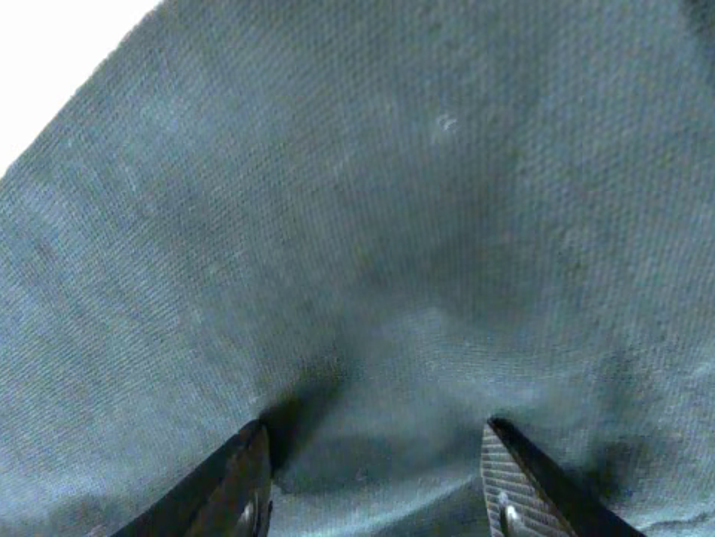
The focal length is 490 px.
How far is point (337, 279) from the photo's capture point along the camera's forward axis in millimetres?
82

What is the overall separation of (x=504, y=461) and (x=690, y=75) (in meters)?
0.066

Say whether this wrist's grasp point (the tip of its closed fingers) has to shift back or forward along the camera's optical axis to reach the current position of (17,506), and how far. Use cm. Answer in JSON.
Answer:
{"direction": "forward", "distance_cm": 2.1}

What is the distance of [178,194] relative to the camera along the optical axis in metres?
0.078

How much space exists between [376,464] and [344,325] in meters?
0.035

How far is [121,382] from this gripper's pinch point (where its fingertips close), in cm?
5.3

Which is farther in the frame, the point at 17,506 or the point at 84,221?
the point at 17,506

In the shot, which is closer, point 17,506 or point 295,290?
point 295,290

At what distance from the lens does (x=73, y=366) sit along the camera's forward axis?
0.316 feet

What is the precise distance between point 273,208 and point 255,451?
1.62 inches

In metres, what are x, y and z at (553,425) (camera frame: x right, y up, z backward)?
(0.039, -0.031, -0.094)

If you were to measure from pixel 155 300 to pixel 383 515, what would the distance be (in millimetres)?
67

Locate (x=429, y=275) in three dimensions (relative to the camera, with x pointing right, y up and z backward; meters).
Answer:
(0.012, -0.001, -0.081)

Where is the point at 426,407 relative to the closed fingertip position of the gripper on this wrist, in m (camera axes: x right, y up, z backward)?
(0.008, 0.007, 0.000)

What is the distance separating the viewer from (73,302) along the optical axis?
0.090m

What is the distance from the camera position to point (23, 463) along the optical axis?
10.9cm

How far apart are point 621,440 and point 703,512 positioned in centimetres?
2.7

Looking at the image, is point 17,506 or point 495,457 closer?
point 495,457

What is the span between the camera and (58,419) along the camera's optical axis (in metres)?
0.103

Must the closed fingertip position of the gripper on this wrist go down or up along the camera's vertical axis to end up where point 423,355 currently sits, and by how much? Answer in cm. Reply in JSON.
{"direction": "up", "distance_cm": 1.8}

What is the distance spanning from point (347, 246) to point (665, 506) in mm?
86

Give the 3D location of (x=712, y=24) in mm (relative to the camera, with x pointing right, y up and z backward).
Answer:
(48, 33, -62)

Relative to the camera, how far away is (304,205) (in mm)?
76

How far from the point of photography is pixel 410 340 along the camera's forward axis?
0.088m

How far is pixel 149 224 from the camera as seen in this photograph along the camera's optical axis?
82mm
